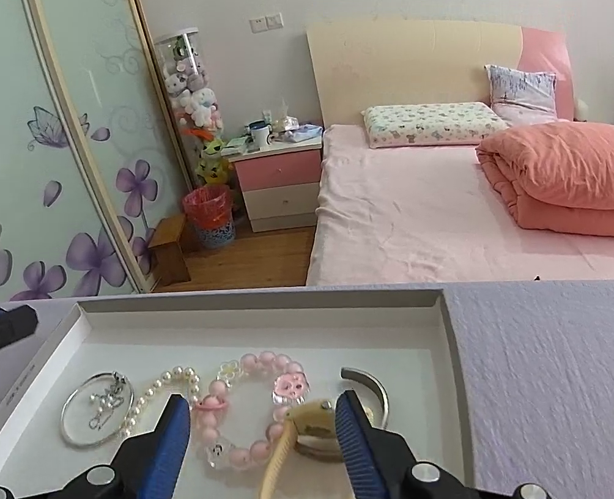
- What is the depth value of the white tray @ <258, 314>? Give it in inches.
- Roughly 11.2 inches
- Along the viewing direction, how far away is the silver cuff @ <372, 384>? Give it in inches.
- Roughly 8.7 inches
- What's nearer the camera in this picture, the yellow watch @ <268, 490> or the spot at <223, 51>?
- The yellow watch @ <268, 490>
